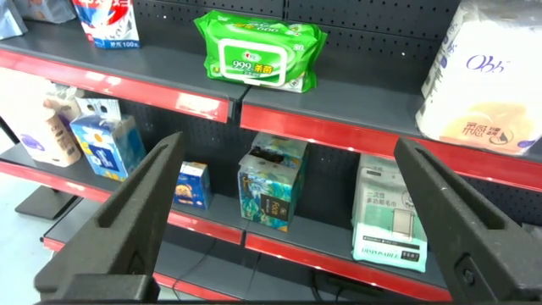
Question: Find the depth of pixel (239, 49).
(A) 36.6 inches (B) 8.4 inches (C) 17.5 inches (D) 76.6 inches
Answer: C

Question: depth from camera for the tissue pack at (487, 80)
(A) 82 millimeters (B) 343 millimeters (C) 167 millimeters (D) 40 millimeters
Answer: B

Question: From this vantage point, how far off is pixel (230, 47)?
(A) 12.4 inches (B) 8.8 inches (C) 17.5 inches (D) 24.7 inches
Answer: C

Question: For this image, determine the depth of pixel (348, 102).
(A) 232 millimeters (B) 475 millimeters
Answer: B

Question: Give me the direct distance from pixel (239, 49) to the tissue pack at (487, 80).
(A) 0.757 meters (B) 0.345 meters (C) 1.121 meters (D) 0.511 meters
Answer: B

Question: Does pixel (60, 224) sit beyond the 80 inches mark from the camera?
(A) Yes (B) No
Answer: B

